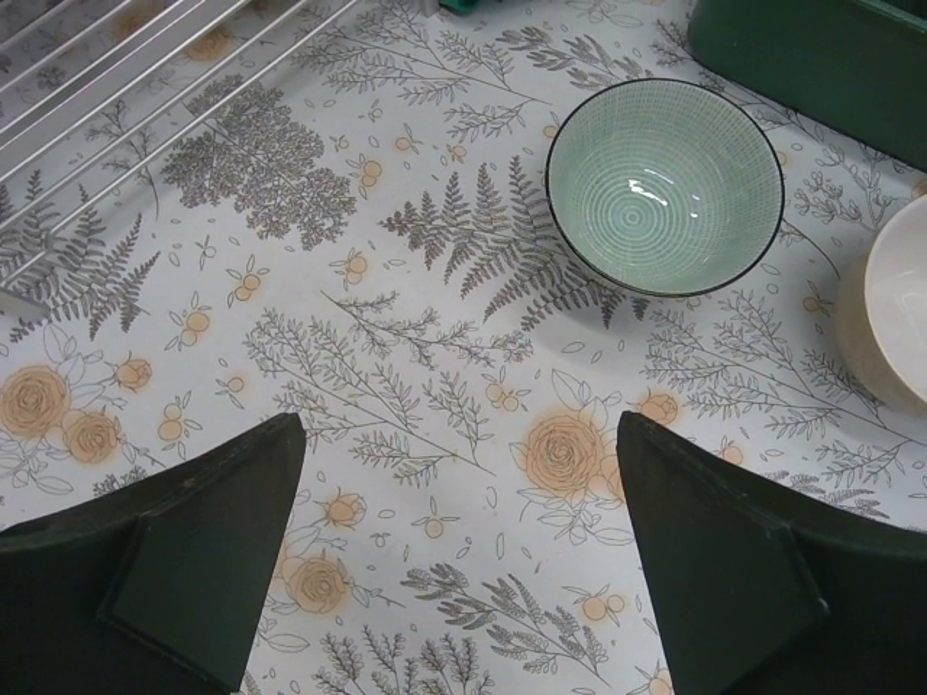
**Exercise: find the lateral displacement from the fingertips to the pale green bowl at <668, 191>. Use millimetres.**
111 millimetres right

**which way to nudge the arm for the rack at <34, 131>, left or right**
Left

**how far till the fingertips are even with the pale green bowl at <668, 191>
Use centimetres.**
18.4 centimetres

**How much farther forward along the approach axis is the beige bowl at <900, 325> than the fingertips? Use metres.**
0.126 metres

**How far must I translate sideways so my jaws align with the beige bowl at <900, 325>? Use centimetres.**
23.5 centimetres right

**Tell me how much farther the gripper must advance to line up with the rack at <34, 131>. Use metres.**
0.157 metres

